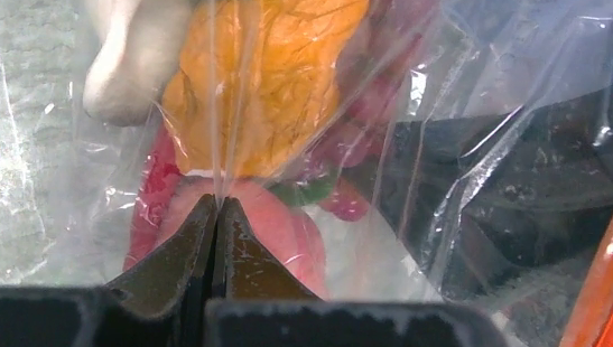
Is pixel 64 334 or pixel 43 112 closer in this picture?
pixel 64 334

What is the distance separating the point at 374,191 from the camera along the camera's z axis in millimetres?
209

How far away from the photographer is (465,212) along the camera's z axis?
179 millimetres

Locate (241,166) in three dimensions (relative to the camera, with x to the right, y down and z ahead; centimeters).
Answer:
(-2.2, -0.3, 16.3)

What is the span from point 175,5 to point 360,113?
88 millimetres

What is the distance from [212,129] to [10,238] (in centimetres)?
11.5

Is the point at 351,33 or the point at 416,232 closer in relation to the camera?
the point at 351,33

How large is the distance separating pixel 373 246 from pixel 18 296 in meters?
0.259

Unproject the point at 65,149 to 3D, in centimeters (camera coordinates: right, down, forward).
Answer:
(-10.2, -1.0, 19.3)

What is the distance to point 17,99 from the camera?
177 millimetres

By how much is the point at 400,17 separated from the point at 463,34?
32 millimetres

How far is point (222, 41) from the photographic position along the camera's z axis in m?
0.153

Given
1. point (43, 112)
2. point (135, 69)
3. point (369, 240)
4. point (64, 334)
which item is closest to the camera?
point (64, 334)

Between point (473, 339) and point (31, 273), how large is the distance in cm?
22.5

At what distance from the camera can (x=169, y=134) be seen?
163 mm

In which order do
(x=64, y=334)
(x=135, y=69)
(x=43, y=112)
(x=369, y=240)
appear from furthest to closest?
(x=369, y=240), (x=43, y=112), (x=135, y=69), (x=64, y=334)

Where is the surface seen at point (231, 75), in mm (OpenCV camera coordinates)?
(-25, -32, 156)

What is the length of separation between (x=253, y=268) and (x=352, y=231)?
7.39 inches

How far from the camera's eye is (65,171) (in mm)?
197

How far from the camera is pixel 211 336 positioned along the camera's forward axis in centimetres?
3.3

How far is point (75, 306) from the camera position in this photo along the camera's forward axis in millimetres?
32

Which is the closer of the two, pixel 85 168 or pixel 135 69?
pixel 135 69

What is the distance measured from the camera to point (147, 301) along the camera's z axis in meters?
0.070
